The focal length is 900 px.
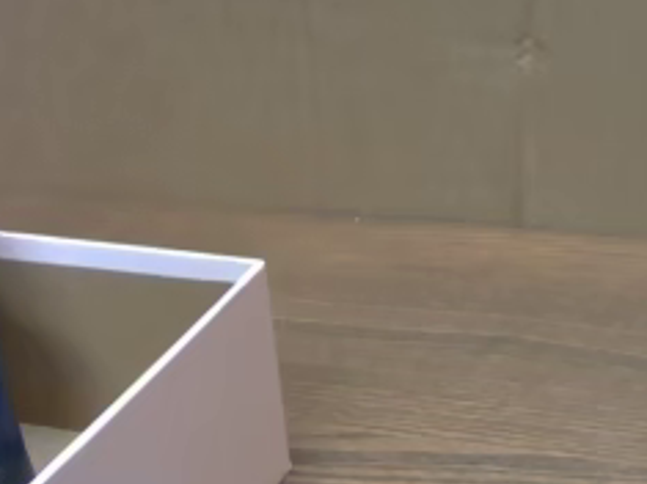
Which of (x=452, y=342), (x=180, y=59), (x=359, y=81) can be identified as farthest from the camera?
(x=180, y=59)

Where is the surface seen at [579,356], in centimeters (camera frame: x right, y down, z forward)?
(14.1, 6.3, 47.7)

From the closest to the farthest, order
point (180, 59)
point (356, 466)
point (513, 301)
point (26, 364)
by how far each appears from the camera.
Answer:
point (356, 466) < point (26, 364) < point (513, 301) < point (180, 59)

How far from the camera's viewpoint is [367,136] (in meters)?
0.644

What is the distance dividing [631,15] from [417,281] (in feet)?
0.718

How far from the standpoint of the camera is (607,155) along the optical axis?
58.7 centimetres

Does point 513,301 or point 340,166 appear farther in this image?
point 340,166

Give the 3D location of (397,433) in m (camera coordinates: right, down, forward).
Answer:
(0.037, 0.092, 0.432)

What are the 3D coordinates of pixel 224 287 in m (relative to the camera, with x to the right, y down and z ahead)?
(-0.038, 0.019, 0.378)

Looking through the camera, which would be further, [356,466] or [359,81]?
[359,81]

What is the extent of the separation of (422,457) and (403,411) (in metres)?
0.040

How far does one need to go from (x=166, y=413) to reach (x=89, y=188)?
46.6 cm

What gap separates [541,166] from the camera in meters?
0.607

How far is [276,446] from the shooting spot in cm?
40.1

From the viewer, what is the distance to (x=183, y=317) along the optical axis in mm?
392

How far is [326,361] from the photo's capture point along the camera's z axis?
0.496m

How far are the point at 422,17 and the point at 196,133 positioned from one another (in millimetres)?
197

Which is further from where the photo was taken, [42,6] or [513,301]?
[42,6]

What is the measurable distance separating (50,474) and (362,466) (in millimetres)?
181

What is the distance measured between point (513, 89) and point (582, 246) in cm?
11.8

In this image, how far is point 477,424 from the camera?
1.408 feet

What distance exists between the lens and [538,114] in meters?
0.593

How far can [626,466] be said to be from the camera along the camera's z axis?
38.9 centimetres
